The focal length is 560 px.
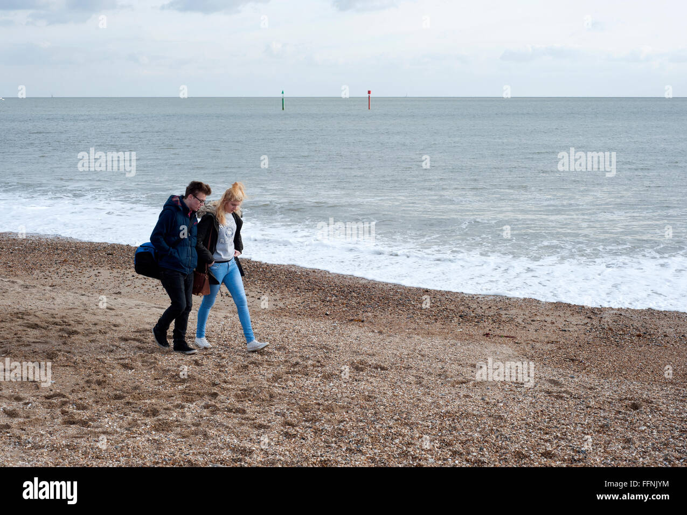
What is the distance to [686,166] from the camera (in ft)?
106

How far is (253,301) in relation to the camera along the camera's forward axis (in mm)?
9468

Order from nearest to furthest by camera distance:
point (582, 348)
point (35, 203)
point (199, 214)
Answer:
point (199, 214) → point (582, 348) → point (35, 203)

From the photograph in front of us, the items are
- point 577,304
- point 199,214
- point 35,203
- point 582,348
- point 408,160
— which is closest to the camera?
point 199,214

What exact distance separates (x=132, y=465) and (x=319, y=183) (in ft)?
75.5

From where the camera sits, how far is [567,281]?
37.5ft

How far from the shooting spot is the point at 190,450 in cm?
436

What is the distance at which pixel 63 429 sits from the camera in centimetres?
458

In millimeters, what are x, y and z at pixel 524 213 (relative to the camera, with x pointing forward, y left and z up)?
(19364, -6202, 1510)

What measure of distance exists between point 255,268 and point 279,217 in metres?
6.87

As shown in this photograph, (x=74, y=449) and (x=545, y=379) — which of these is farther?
(x=545, y=379)

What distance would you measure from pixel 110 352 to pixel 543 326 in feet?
20.3

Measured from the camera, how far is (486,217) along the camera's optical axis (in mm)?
18589

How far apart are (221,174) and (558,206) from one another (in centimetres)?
1799

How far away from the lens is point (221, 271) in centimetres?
611

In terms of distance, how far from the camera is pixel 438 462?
14.4 ft

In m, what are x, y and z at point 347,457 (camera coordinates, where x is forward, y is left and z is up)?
(4.40, -0.03, -1.56)

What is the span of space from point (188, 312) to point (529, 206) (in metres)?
17.1

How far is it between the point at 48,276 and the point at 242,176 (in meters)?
19.7

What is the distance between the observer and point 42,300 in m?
8.28
